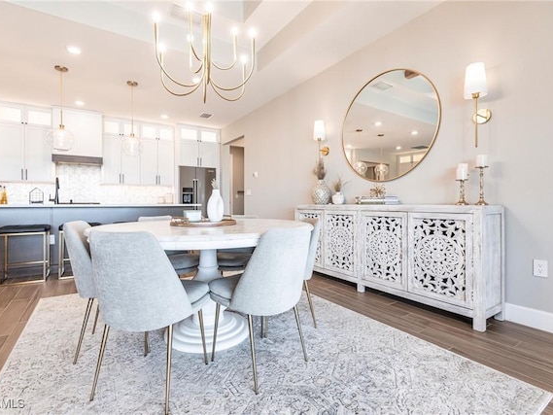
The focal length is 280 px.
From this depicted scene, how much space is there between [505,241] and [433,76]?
1.58 metres

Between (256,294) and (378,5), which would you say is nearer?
(256,294)

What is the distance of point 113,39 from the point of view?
298cm

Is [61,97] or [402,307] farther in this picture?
[61,97]

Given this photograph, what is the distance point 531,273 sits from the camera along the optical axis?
7.13 ft

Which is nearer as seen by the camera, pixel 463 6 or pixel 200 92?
pixel 463 6

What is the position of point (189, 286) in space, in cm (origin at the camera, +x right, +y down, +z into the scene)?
(-50, 45, 160)

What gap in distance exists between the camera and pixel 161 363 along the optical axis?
5.27 feet

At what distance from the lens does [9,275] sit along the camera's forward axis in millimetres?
3521

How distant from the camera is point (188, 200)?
6.39 metres

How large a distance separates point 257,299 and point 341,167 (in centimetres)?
260

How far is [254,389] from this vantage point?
139 cm

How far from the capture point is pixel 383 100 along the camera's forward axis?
125 inches

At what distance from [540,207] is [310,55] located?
2.74m

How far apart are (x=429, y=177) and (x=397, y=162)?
1.20 feet

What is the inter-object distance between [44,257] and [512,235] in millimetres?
4845

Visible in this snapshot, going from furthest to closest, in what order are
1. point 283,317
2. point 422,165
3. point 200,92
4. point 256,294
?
point 200,92
point 422,165
point 283,317
point 256,294

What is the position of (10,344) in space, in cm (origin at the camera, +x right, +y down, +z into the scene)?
(-175, 90, 182)

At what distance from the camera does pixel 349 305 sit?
101 inches

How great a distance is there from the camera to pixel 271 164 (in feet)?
16.3

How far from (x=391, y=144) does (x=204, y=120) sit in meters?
4.27

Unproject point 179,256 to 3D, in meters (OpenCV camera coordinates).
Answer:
(-0.83, 0.41, 2.39)

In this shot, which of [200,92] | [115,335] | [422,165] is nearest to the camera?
[115,335]
